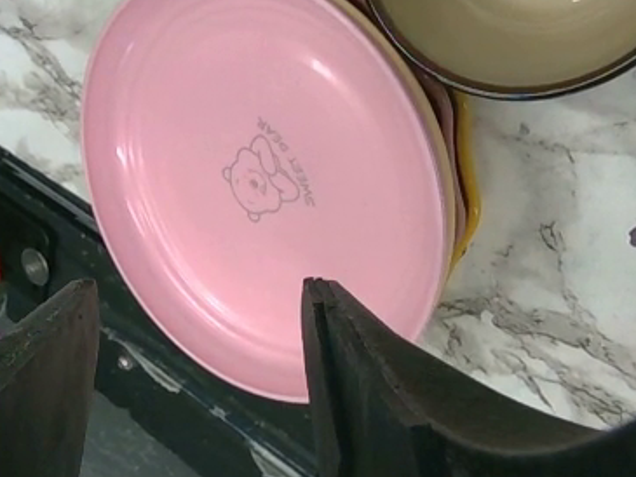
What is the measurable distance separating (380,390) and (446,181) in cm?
17.0

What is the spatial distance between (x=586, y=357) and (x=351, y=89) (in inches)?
6.19

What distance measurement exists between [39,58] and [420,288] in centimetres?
30.8

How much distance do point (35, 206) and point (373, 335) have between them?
0.430 metres

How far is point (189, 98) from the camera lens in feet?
1.035

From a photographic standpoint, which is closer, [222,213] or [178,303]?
[222,213]

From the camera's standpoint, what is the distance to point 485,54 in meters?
0.247

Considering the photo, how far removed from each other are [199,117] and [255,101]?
3.5 cm

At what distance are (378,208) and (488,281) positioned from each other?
0.075 metres

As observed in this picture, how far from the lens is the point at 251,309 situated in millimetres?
344

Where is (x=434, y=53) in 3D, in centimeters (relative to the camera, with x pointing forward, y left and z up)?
(24.4, -4.0, 6.5)

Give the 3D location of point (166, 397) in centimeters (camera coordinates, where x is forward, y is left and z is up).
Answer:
(47.2, 10.6, -11.1)

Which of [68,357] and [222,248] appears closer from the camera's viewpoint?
[68,357]

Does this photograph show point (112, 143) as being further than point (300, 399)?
Yes

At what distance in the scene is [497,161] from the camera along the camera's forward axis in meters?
0.304

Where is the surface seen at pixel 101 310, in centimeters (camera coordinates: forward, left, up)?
(47.8, 15.5, -5.2)

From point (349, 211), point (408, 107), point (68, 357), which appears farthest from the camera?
point (349, 211)

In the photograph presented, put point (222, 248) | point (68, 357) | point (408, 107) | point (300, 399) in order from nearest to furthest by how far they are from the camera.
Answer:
point (68, 357) → point (408, 107) → point (300, 399) → point (222, 248)

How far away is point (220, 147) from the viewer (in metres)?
0.319

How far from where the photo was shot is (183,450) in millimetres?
480

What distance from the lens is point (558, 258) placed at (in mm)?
305

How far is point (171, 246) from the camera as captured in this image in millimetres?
356

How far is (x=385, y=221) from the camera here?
0.923ft
